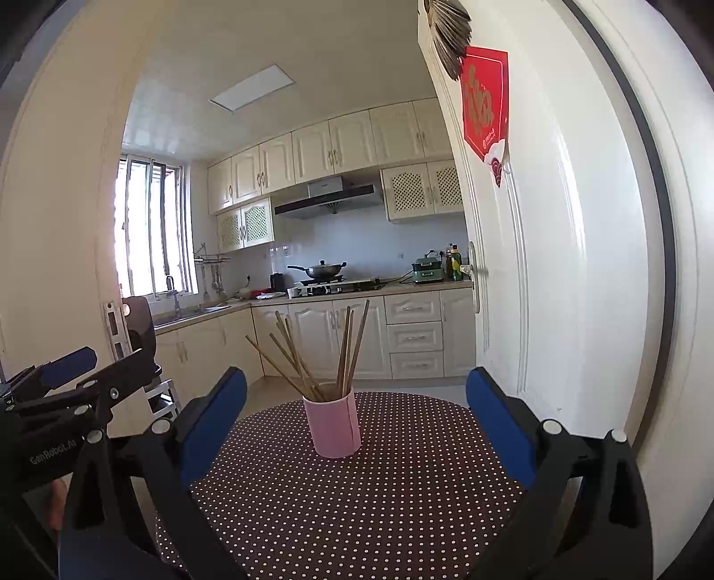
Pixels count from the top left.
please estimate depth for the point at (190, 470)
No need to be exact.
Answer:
~6 cm.
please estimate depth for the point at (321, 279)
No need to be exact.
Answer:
~223 cm.
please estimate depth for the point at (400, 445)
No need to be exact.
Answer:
~38 cm.
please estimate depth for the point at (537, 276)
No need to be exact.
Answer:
~43 cm.
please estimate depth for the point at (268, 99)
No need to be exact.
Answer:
~152 cm.
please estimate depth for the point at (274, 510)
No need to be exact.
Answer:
~25 cm.
